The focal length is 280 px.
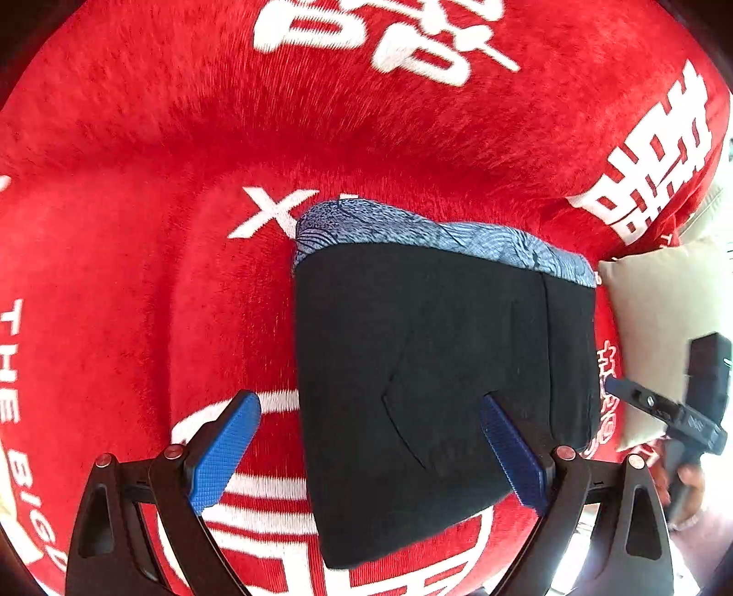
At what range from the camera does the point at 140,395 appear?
14.8 cm

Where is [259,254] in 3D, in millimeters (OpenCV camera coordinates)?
(-81, -44, 197)

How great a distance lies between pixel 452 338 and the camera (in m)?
0.15

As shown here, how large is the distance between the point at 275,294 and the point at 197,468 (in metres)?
0.15

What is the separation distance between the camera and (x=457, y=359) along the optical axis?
0.505 feet

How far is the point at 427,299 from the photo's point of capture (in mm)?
153

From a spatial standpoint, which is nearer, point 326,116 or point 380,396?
point 380,396

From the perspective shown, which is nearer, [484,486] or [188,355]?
[484,486]

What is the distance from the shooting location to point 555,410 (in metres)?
0.17

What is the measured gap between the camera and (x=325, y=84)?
5.39 inches

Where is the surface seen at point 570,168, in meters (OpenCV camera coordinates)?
(0.208, -0.149, 0.210)

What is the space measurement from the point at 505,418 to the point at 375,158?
0.22m

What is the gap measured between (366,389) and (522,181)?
25.9 centimetres

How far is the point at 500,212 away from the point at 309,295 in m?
0.26

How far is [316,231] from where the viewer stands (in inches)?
6.13

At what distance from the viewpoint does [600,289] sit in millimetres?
397

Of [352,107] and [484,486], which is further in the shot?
[352,107]

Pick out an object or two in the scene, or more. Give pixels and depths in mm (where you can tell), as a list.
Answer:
- black pants (440, 390)
- beige cushion (651, 321)
- red plush blanket (183, 275): 185 mm
